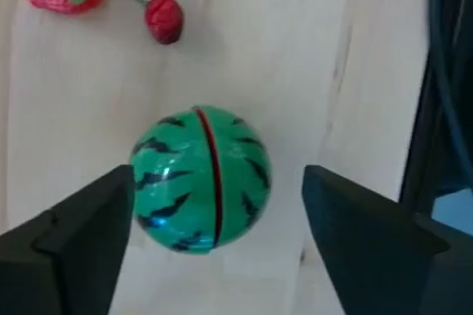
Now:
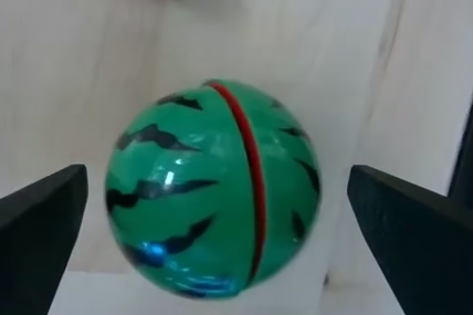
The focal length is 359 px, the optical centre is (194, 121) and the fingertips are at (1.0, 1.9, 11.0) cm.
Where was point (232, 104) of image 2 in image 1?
[204, 123]
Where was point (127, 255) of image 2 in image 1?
[141, 220]
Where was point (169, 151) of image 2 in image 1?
[165, 154]
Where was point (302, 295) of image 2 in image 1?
[283, 268]
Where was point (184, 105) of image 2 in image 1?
[174, 124]
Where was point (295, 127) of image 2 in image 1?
[249, 137]
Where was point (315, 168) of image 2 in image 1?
[263, 165]
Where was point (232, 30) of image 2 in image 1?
[215, 65]
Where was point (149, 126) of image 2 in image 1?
[152, 138]
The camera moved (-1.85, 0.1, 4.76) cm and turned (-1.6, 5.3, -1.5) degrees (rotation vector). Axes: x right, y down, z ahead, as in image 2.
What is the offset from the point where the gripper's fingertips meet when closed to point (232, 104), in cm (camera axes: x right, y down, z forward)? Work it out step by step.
In image 1: (204, 123)
Lens distortion: small
Without the rotation = (204, 123) rotated by (1.6, -5.3, 1.5) degrees = (171, 113)
Shift in x = 171 - 232 = -61 px
Pixels from centre = 171 - 194 = -23 px
Depth = (focal length * move right - pixels from centre * move ahead) / shift = (359 * (-1.85) - (-23) * 4.76) / (-61) = (-664.15 - (-109.48)) / (-61) = -554.67 / (-61) = 9.1 cm
Right of the camera = (x - centre x) * depth / focal length = (232 - 194) * 9.1 / 359 = 1.0 cm
Down from the camera = (y - centre y) * depth / focal length = (104 - 121) * 9.1 / 359 = -0.4 cm
From the fingertips = (right, down, depth) - fingertips = (1.0, -0.4, 9.1) - (1.0, 1.9, 11.0) = (0.0, -2.3, -1.9) cm
Is that point where the fingertips would close? no
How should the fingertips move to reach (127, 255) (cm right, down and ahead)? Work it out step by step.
In image 1: (141, 220)
Lens distortion: small
Without the rotation = (141, 220) rotated by (1.6, -5.3, 1.5) degrees = (105, 209)
Shift in y = 209 - 255 = -46 px
Pixels from centre = 209 - 121 = 88 px
Depth = (focal length * move down - pixels from centre * move ahead) / shift = (359 * 0.1 - 88 * 4.76) / (-46) = (35.9 - 418.88) / (-46) = -382.98 / (-46) = 8.3 cm
Right of the camera = (x - centre x) * depth / focal length = (127 - 194) * 8.3 / 359 = -1.5 cm
Down from the camera = (y - centre y) * depth / focal length = (255 - 121) * 8.3 / 359 = 3.1 cm
From the fingertips = (right, down, depth) - fingertips = (-1.5, 3.1, 8.3) - (1.0, 1.9, 11.0) = (-2.5, 1.2, -2.7) cm
Is that point where the fingertips would close? maybe
